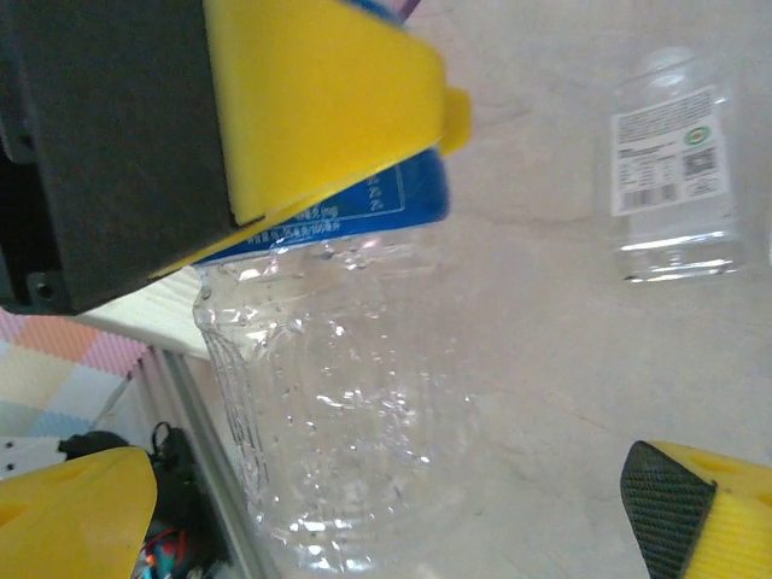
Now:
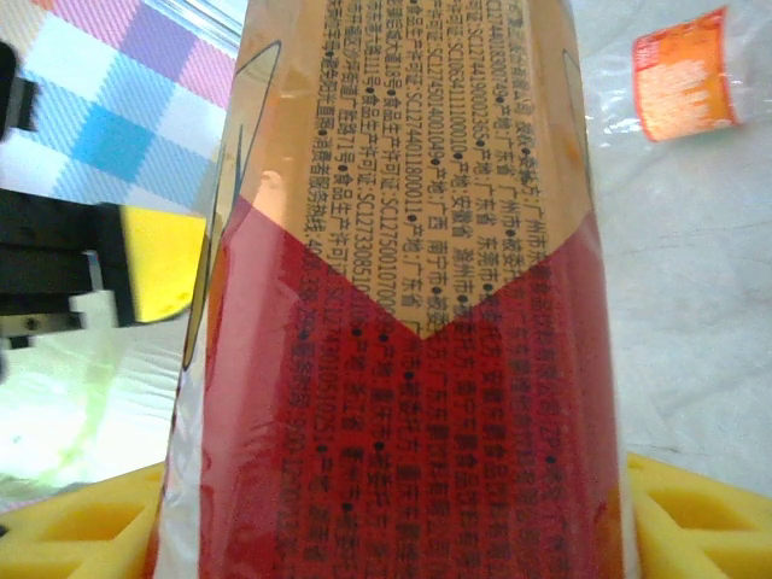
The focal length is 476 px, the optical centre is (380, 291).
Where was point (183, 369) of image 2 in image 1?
moved
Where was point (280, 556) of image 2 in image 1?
on the gripper
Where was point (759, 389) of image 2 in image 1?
out of view
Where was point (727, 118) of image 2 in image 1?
out of view
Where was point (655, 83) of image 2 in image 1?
out of view
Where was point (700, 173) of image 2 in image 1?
out of view
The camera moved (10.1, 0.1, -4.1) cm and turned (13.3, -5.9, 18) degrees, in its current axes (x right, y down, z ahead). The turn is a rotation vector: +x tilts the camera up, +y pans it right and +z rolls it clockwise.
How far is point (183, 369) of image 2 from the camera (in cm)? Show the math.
Same point in image 1: it moved, so can't triangulate
Depth: about 6.3 cm
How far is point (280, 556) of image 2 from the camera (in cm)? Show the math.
Same point in image 1: it moves with the camera, so can't triangulate
Depth: about 5.0 cm
